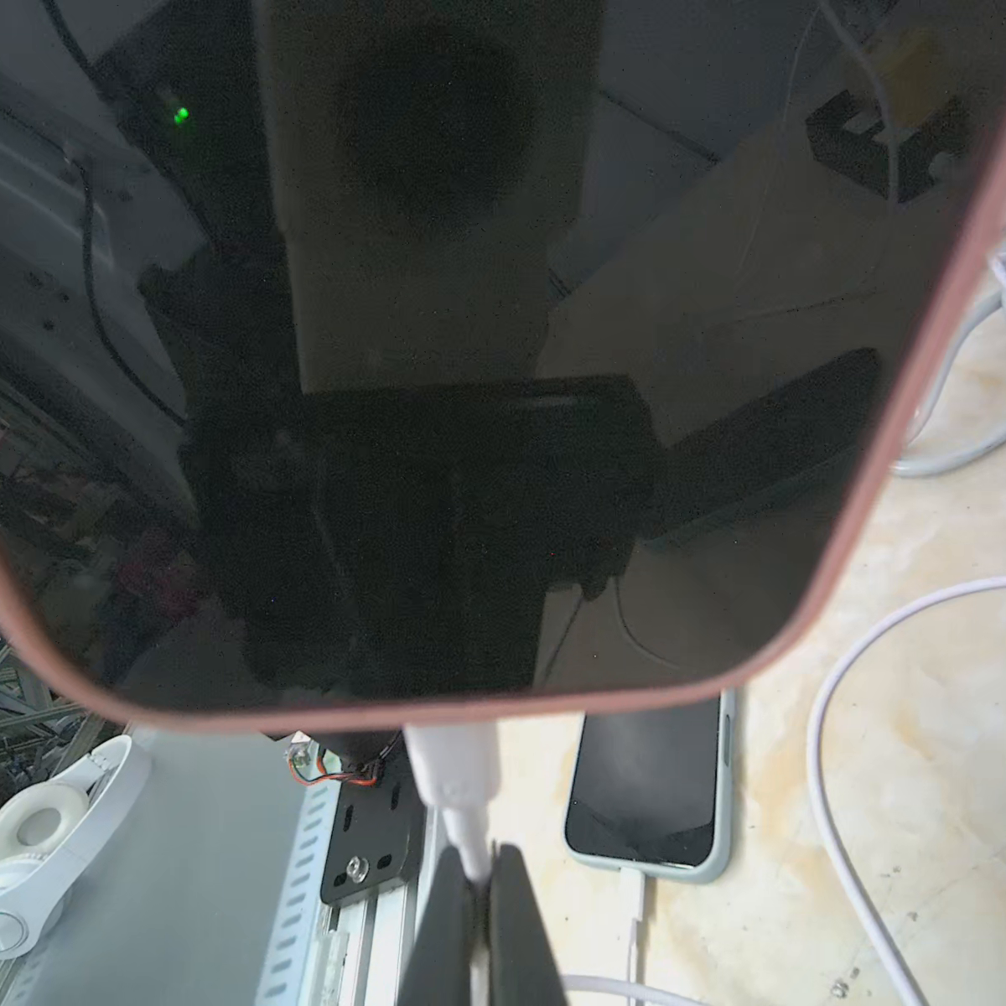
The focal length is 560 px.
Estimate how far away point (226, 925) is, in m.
0.37
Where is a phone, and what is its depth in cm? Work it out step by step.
Position in the image: (651, 784)
Endpoints: (571, 782), (731, 787)
Apparent size = sqrt((731 - 571)^2 + (787 - 782)^2) = 160 px
True size: about 7.1 cm
Depth = focal length * true size / apparent size = 560 * 7.1 / 160 = 24.9 cm
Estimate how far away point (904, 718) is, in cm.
20.2
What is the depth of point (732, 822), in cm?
21.8
